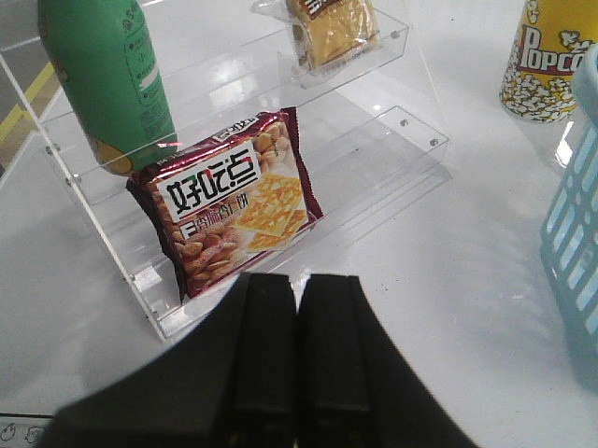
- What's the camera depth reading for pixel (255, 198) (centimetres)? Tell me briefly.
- That's 37.6 cm.
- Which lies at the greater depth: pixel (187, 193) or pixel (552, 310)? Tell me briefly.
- Pixel (552, 310), by depth.
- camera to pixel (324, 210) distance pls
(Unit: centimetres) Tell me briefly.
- Somewhere near 47.0 cm.
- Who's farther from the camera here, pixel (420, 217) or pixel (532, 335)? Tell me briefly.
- Farther: pixel (420, 217)
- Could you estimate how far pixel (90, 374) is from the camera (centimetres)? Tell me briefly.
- It's 36.1 cm away.
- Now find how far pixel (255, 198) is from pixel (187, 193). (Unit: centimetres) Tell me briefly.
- Somewhere around 6.0 cm.
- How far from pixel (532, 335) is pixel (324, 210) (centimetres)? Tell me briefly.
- Straight line: 21.4 cm.
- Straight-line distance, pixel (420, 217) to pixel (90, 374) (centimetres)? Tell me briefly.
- Close to 32.5 cm.
